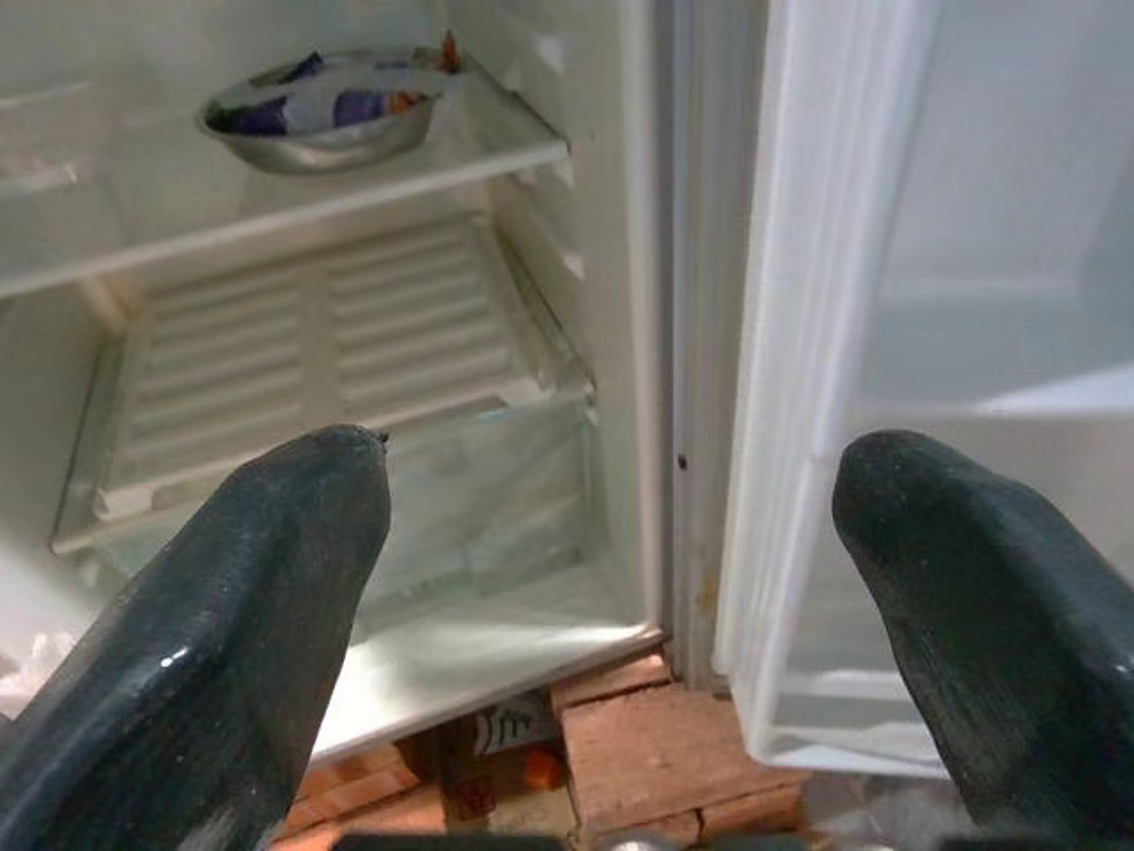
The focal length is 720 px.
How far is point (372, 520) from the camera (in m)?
0.094
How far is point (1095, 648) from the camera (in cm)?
5.7
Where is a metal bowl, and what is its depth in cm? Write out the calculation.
Pixel: (326, 114)
Edge pixels: (204, 131), (444, 93)
Size in pixels = sqrt((444 - 204)**2 + (131 - 93)**2) = 243 px
True size ~ 14.1 cm
Depth = focal length * true size / size in pixels = 720 * 14.1 / 243 = 41.8 cm
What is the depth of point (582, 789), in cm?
61.4
